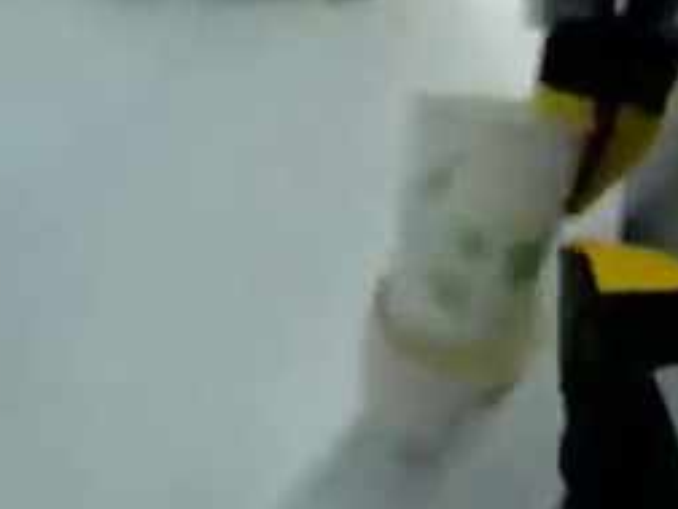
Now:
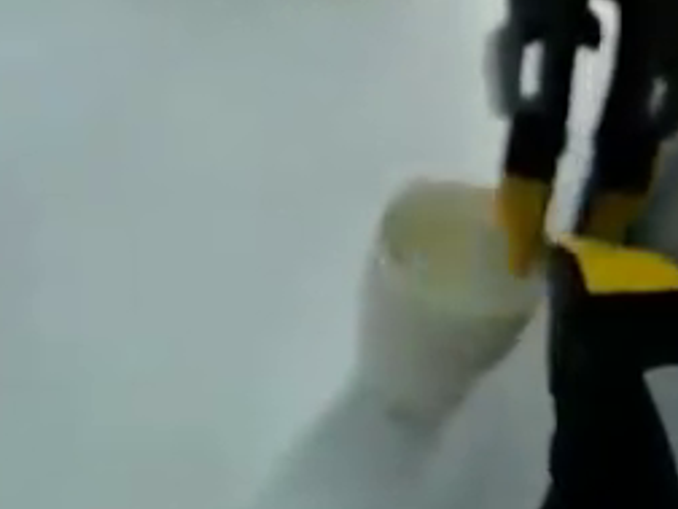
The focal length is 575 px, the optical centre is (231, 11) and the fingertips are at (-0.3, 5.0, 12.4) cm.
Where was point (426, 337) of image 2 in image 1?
[432, 372]
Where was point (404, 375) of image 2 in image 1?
[411, 413]
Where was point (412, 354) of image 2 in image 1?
[419, 390]
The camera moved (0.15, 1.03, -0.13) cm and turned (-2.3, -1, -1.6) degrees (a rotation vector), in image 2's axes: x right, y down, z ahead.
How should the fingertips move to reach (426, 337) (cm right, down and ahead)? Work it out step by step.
Same point in image 1: (432, 372)
Lens distortion: too large to triangulate
Depth by eye: about 17.4 cm
Right of the camera: about 7.0 cm
Down from the camera: about 11.7 cm
Offset = (right, down, depth) - fingertips = (7.0, 11.7, 17.4) - (-0.3, 5.0, 12.4) = (7.3, 6.7, 5.0) cm
Between the fingers? no
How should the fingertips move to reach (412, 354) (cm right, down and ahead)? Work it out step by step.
Same point in image 1: (419, 390)
Lens distortion: too large to triangulate
Depth by eye: about 18.1 cm
Right of the camera: about 6.9 cm
Down from the camera: about 12.9 cm
Offset = (right, down, depth) - fingertips = (6.9, 12.9, 18.1) - (-0.3, 5.0, 12.4) = (7.2, 7.9, 5.7) cm
Between the fingers? no
